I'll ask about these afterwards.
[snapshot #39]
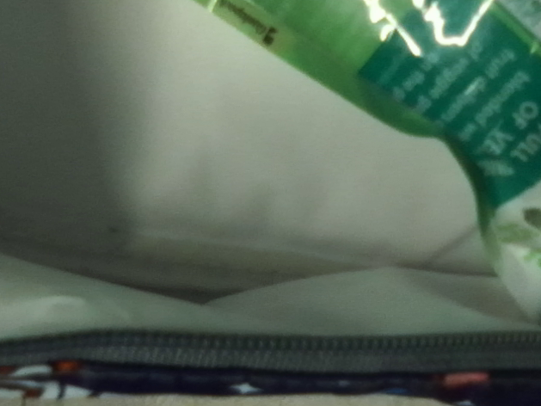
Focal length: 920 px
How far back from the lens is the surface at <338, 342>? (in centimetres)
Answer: 15.5 cm or so.
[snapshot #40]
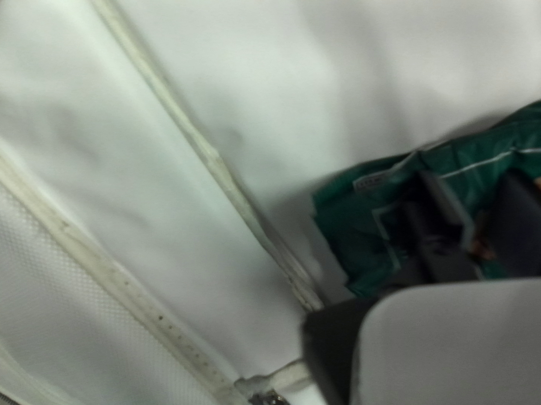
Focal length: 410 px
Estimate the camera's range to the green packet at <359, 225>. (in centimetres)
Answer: It's roughly 15.5 cm from the lens.
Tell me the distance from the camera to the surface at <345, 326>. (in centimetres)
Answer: Around 9.8 cm.
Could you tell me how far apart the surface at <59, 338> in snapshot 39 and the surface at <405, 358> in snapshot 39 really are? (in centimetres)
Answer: Straight line: 5.6 cm.
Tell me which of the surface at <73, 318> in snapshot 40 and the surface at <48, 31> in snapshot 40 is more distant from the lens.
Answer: The surface at <73, 318> in snapshot 40 is farther.
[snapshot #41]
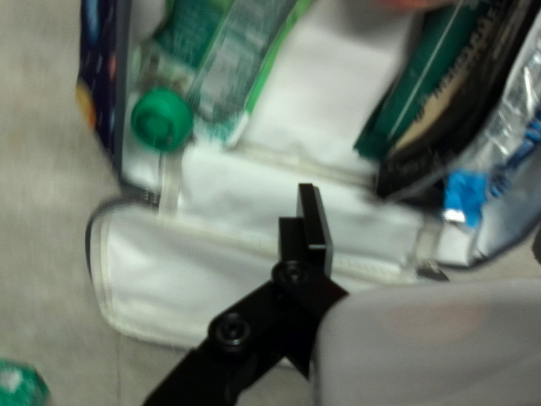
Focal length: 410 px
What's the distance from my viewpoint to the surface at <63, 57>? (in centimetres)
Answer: Roughly 25.0 cm from the viewpoint.
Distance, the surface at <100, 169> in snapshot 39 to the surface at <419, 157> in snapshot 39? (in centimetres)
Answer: Approximately 6.9 cm.
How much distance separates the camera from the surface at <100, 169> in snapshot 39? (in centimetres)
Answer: About 20.9 cm from the camera.
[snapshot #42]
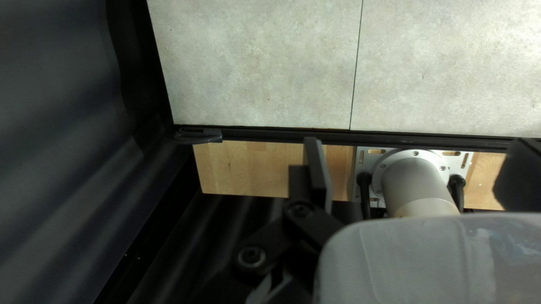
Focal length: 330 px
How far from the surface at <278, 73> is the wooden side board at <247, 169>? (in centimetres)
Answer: Roughly 19.5 cm in a straight line.
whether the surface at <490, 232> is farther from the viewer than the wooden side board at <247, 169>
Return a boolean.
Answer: False
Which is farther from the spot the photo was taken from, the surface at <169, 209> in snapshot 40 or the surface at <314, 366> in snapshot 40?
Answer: The surface at <169, 209> in snapshot 40 is the farther one.
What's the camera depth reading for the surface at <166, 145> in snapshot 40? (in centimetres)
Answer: Maybe 17.6 cm.
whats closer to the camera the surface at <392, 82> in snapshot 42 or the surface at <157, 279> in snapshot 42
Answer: The surface at <392, 82> in snapshot 42 is closer to the camera.
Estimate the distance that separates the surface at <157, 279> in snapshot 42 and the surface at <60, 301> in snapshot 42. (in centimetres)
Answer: They're about 19.8 cm apart.
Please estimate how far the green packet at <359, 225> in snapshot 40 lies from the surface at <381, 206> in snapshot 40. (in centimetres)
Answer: I get 1.2 cm.
